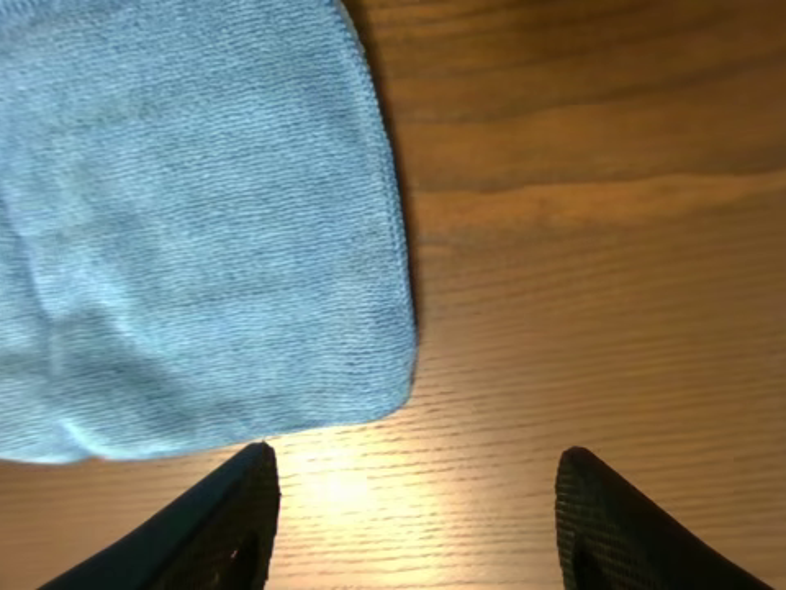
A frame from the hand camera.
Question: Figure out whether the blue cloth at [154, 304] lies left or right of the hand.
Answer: Left, that's it.

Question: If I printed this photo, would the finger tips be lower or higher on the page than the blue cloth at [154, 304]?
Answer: In the photo, the finger tips appear lower than the blue cloth at [154, 304].

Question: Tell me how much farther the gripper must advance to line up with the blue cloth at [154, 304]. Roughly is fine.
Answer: 5in in the pointing direction.

